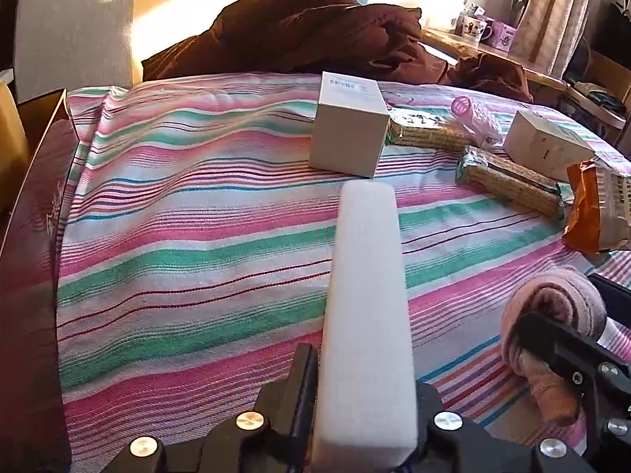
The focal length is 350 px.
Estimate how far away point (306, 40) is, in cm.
37.9
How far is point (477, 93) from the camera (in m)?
0.541
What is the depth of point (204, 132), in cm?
26.1
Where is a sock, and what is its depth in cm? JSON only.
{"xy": [556, 312], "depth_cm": 12.8}
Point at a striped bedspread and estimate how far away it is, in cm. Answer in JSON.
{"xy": [195, 215], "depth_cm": 18.3}
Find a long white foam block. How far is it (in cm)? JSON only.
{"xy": [367, 295], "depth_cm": 9.5}
